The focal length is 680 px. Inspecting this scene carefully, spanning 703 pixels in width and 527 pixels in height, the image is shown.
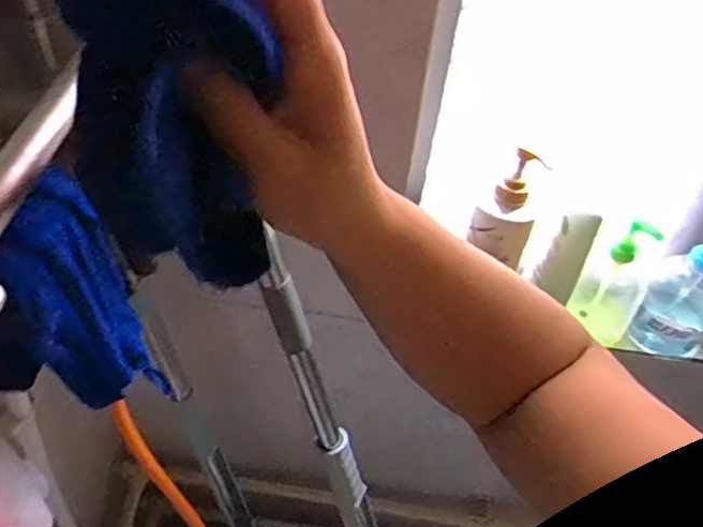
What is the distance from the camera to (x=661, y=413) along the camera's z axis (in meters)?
0.38

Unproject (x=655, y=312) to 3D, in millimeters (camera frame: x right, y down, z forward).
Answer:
(349, 57, 804)

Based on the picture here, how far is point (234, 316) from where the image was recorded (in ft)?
3.30

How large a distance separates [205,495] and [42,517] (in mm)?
534

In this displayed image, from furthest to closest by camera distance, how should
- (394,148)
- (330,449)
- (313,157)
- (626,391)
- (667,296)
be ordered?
(667,296)
(330,449)
(394,148)
(626,391)
(313,157)

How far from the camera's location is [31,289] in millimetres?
389

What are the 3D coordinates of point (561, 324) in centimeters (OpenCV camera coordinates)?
(11.8, 3.4, 39.1)

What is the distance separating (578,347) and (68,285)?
1.002 ft

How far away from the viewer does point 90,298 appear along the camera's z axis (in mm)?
436

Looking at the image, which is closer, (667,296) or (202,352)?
(667,296)

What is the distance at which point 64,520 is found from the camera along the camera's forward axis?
0.87 meters

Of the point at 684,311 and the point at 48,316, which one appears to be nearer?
the point at 48,316

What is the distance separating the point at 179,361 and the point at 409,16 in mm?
653

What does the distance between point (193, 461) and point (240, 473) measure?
94 mm

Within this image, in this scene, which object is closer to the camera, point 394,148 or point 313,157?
point 313,157

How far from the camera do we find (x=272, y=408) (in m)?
1.05

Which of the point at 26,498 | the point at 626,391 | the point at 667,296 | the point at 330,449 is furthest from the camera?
the point at 667,296

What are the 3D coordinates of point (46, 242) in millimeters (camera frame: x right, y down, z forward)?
(-174, -12, 378)

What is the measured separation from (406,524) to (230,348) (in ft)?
1.31

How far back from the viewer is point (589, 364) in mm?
387

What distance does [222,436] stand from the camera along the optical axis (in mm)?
1033

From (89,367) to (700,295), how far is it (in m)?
0.67

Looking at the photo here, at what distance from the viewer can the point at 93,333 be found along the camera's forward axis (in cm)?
44.9
